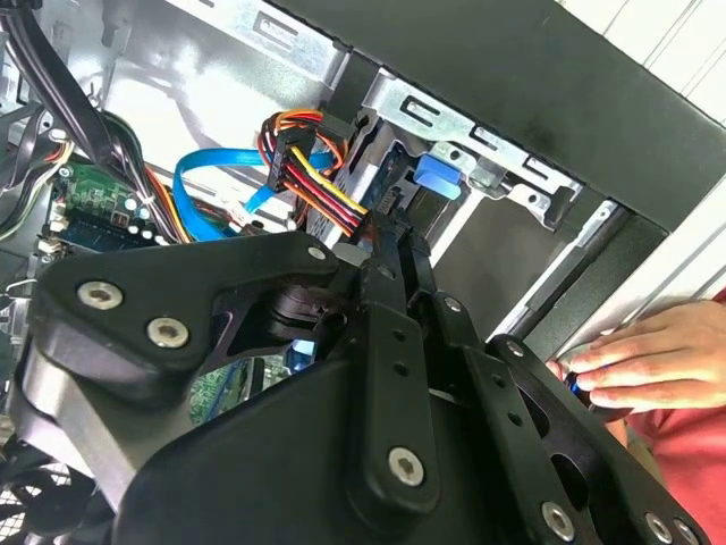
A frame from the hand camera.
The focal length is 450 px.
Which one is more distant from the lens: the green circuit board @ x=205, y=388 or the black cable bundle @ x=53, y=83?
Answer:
The green circuit board
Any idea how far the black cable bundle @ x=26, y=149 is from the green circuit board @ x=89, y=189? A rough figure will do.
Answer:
0.08 m
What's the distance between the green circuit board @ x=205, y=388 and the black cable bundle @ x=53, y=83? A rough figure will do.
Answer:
0.30 m
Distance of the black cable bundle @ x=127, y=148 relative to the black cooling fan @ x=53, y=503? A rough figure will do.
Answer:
0.28 m
